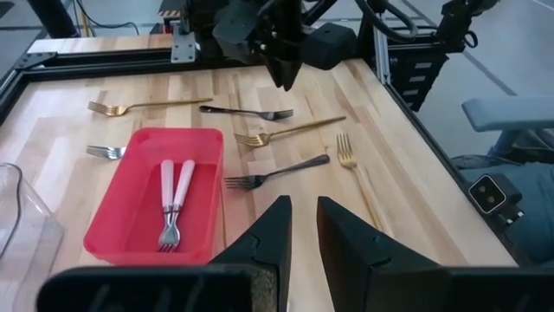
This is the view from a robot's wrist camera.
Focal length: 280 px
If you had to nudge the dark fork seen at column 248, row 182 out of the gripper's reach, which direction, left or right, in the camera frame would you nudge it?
left
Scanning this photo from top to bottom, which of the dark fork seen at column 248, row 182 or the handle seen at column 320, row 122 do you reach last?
the dark fork
